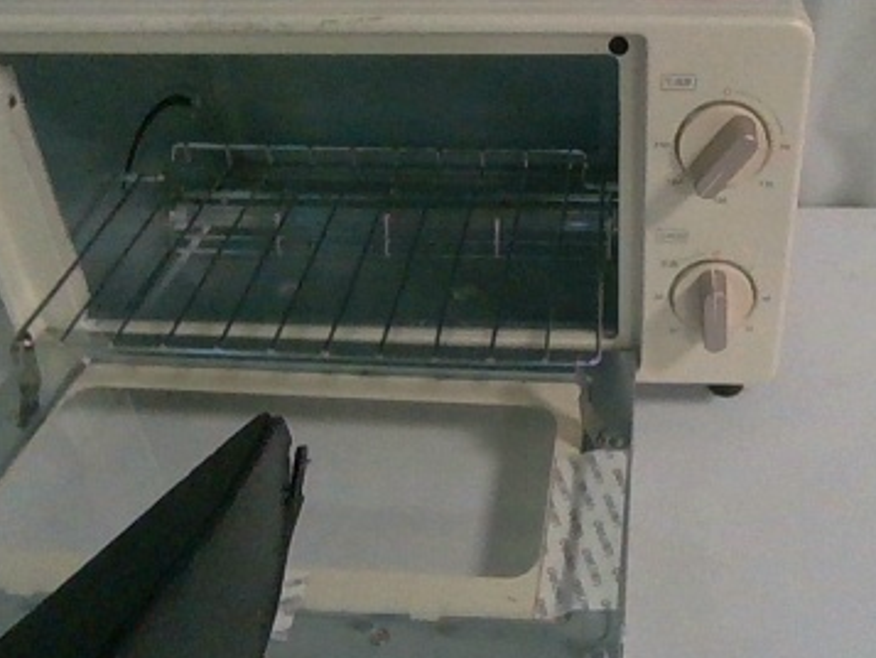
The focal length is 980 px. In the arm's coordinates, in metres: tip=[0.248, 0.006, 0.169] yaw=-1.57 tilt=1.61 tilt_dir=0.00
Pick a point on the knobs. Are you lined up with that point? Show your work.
Knobs: at (722, 150)
Spot straight below the gripper: below the picture
Gap right in the picture ≈ 0.049 m
Gap up in the picture ≈ 0.260 m
Picture right, in the arm's axes = (cos(yaw), sin(yaw)) = (cos(-1.57), sin(-1.57)) = (0.001, -1.000)
Picture up, in the arm's axes = (-sin(yaw), cos(yaw)) = (1.000, 0.001)
Move = gap right × picture right + gap up × picture up = 0.049 × (0.001, -1.000) + 0.260 × (1.000, 0.001) = (0.260, -0.049) m
Goal = tip + move = (0.248, 0.006) + (0.260, -0.049) = (0.508, -0.043) m
Length of the move = √(0.260² + (-0.049)²) = 0.265 m
Lined up (within 0.02 m)? 0.265 ≥ 0.02, so no
